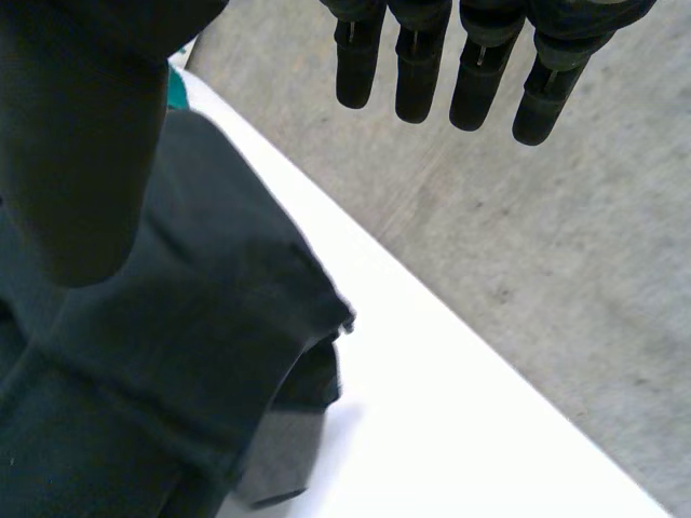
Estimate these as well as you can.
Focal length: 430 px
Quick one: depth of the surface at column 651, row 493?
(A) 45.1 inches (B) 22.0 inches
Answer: (B) 22.0 inches
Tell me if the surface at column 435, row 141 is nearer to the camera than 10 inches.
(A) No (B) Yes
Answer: (A) No
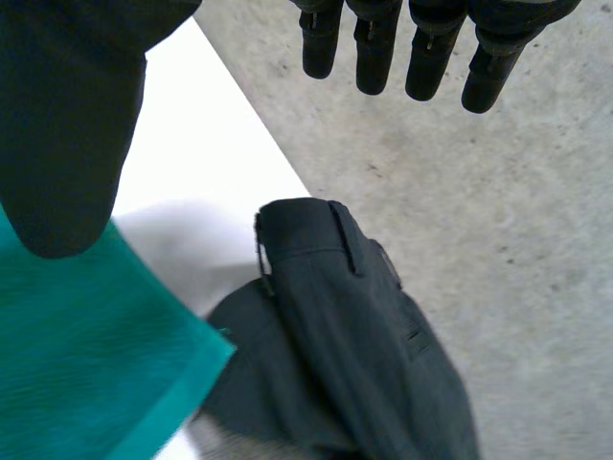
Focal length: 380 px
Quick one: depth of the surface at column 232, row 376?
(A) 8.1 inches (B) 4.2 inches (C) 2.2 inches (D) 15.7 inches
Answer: (A) 8.1 inches
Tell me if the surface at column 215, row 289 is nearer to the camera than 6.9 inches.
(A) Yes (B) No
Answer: (B) No
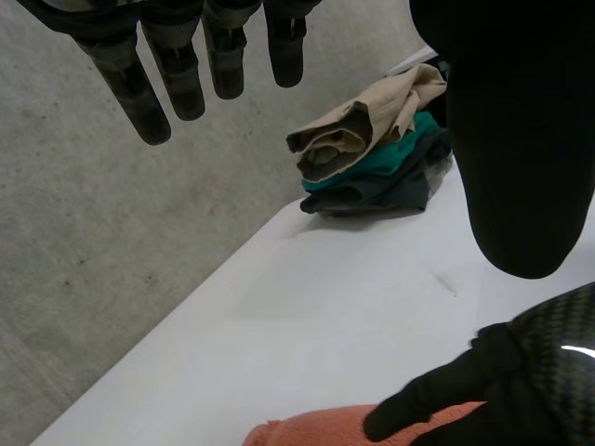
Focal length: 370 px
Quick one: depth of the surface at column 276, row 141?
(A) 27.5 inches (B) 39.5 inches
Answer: (B) 39.5 inches
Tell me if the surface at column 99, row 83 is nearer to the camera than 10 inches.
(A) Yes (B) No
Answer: (B) No
